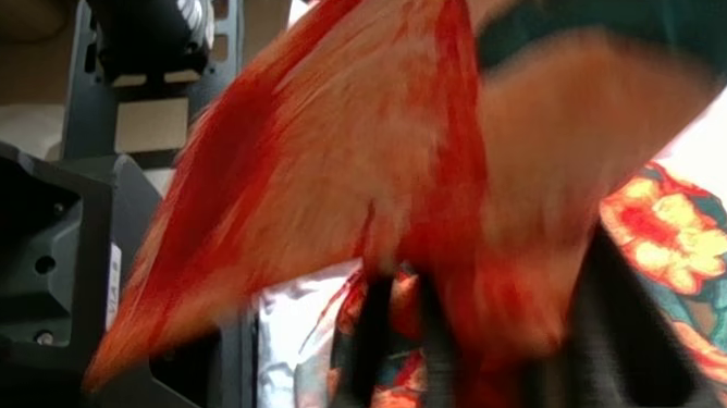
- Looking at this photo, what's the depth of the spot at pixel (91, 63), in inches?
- Around 26.4 inches.
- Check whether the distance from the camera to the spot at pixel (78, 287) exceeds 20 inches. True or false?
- False.
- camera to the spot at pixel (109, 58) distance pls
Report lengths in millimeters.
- Close to 654 millimeters.
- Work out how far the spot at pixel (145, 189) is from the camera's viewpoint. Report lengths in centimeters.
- That's 37.9 centimeters.
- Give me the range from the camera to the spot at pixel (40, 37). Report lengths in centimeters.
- I'd say 169.3 centimeters.
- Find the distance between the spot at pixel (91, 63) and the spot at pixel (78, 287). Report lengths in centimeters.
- Looks like 42.2 centimeters.
